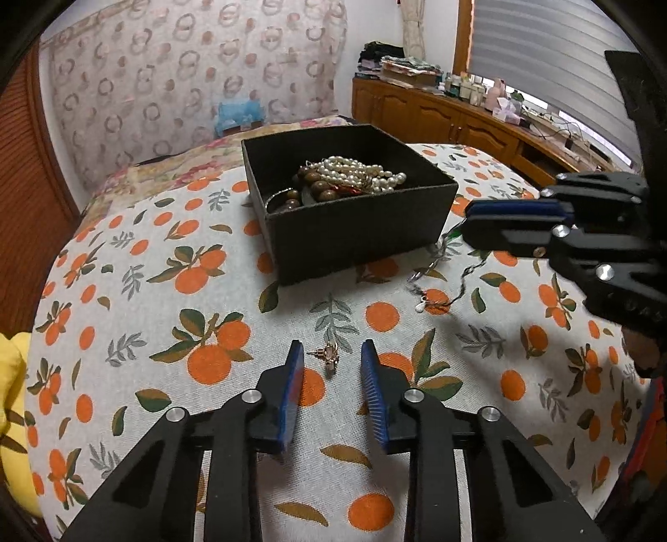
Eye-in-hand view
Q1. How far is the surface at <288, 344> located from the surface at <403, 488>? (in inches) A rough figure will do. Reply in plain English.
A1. The surface at <288, 344> and the surface at <403, 488> sit about 4in from each other.

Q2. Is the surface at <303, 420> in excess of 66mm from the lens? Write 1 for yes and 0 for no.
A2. 1

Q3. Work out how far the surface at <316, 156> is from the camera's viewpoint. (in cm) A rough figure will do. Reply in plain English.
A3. Seen from the camera, the surface at <316, 156> lies at a depth of 22cm.

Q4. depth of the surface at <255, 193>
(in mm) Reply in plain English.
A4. From the lens, the surface at <255, 193> is about 148mm away.

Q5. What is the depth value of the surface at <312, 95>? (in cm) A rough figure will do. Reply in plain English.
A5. The surface at <312, 95> sits 163cm from the camera.

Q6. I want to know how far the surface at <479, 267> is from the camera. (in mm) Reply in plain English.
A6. In this image, the depth of the surface at <479, 267> is roughly 179mm.

